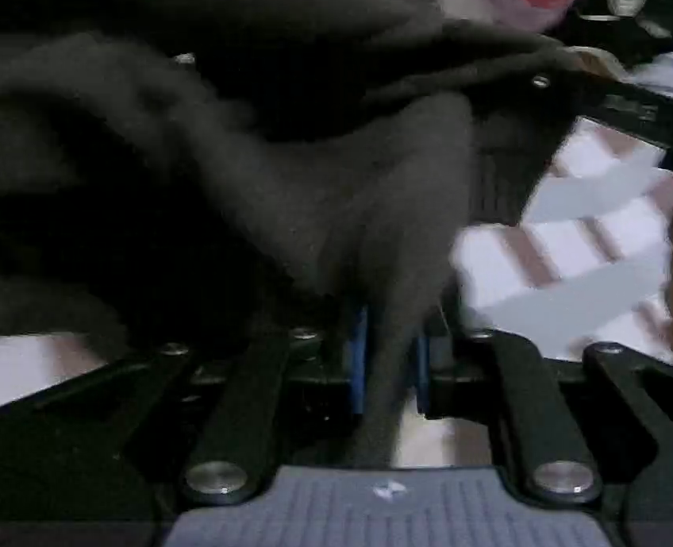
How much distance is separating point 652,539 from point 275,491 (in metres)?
0.04

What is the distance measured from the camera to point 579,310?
0.58 meters

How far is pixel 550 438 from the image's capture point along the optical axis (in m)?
0.07

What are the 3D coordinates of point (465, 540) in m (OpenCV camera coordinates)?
(0.012, 0.028, 0.056)

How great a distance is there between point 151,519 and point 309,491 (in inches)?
0.71

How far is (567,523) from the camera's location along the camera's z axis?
0.06 metres

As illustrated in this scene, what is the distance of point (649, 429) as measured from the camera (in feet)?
0.23

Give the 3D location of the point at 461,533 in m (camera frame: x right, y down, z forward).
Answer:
(0.012, 0.027, 0.057)

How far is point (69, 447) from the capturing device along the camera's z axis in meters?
0.07

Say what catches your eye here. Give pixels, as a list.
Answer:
- dark grey knitted garment (125, 122)
- striped bed sheet (569, 233)

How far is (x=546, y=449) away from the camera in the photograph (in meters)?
0.07

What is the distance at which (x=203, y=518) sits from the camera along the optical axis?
0.06 metres

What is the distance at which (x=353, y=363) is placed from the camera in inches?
3.99

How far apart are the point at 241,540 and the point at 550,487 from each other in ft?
0.11
